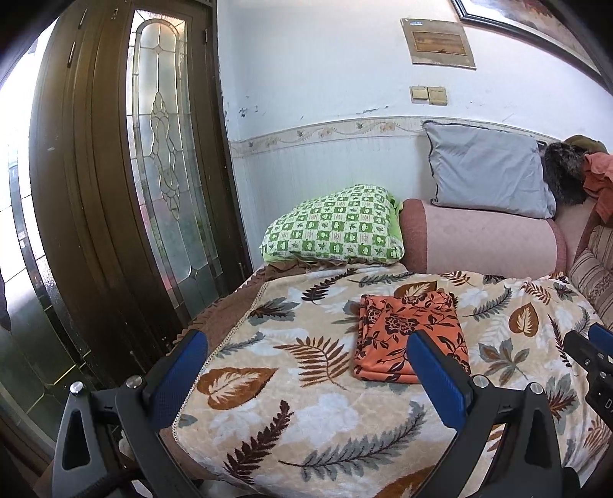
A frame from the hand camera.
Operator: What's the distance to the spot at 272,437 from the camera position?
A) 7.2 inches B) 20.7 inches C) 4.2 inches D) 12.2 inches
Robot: D)
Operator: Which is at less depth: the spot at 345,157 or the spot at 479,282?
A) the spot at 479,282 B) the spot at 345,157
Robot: A)
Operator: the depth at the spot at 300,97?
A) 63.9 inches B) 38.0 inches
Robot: B)
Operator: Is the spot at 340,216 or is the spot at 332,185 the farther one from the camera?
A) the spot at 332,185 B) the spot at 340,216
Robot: A)
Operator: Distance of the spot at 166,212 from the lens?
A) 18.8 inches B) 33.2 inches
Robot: B)
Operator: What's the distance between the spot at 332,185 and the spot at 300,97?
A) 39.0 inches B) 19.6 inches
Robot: B)
